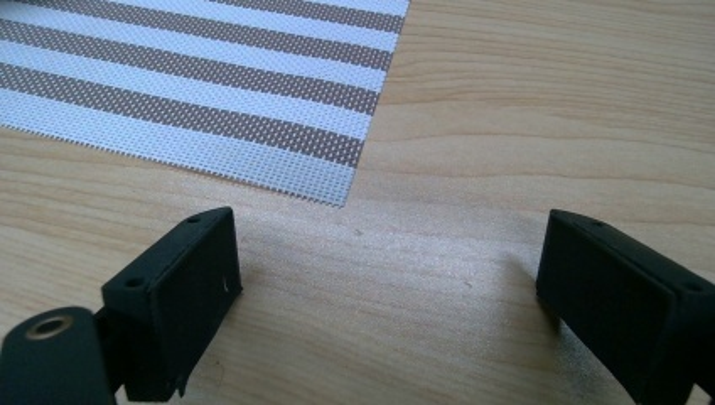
Input: So which is further, the table at 521,102 or the point at 498,242?
Output: table at 521,102
Input: So which is further, the point at 215,356 or the point at 115,137?
Output: point at 115,137
Input: So which is further, the point at 440,107 or the point at 570,230?
Output: point at 440,107
Input: Measure the straight-line distance from the table at 521,102 to the point at 215,356. Give it in cm. Just the number.
Output: 12.8
Input: What's the camera's distance to the point at 157,139? Give it in cm. Just the number.
Output: 12.3
